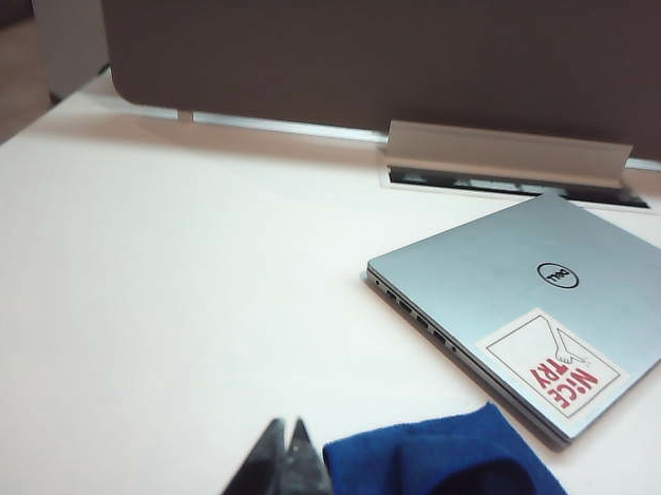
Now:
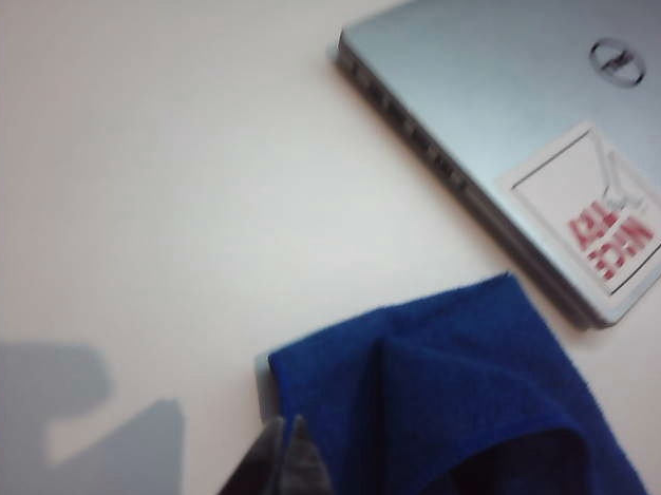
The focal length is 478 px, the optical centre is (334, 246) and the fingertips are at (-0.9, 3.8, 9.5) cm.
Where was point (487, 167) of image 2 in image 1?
[468, 335]
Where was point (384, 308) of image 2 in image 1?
[402, 424]
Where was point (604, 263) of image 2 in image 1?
[560, 397]
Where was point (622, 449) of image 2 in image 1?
out of view
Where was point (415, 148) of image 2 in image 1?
[420, 328]
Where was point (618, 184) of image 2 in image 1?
[565, 347]
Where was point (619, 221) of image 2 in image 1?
[569, 370]
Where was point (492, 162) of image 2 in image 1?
[472, 332]
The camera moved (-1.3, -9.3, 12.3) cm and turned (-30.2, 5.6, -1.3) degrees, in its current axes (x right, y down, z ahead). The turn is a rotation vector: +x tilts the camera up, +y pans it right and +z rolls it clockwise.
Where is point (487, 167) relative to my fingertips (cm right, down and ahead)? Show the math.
Same point in image 1: (468, 335)
Lens distortion: small
With the camera's turn undone = (468, 335) rotated by (30.2, -5.6, 1.3) degrees = (423, 79)
Parallax in y = 79 - 167 = -88 px
Pixels from centre = 79 - 246 = -167 px
Depth = (focal length * move down - pixels from centre * move ahead) / parallax = (478 * (-9.3) - (-167) * 12.3) / (-88) = (-4445.4 - (-2054.1)) / (-88) = -2391.3 / (-88) = 27.2 cm
Right of the camera = (x - centre x) * depth / focal length = (487 - 334) * 27.2 / 478 = 8.7 cm
Down from the camera = (y - centre y) * depth / focal length = (167 - 246) * 27.2 / 478 = -4.5 cm
Offset = (right, down, depth) - fingertips = (8.7, -4.5, 27.2) - (-0.9, 3.8, 9.5) = (9.6, -8.3, 17.7) cm
Would the fingertips close on that exact spot? no
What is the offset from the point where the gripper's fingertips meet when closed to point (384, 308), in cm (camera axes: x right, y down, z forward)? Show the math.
Same point in image 1: (402, 424)
Lens distortion: small
With the camera's turn undone = (402, 424) rotated by (30.2, -5.6, 1.3) degrees = (351, 164)
Parallax in y = 164 - 308 = -144 px
Pixels from centre = 164 - 246 = -82 px
Depth = (focal length * move down - pixels from centre * move ahead) / parallax = (478 * (-9.3) - (-82) * 12.3) / (-144) = (-4445.4 - (-1008.6)) / (-144) = -3436.8 / (-144) = 23.9 cm
Right of the camera = (x - centre x) * depth / focal length = (384 - 334) * 23.9 / 478 = 2.5 cm
Down from the camera = (y - centre y) * depth / focal length = (308 - 246) * 23.9 / 478 = 3.1 cm
Offset = (right, down, depth) - fingertips = (2.5, 3.1, 23.9) - (-0.9, 3.8, 9.5) = (3.4, -0.7, 14.4) cm
Would the fingertips close on that exact spot? no
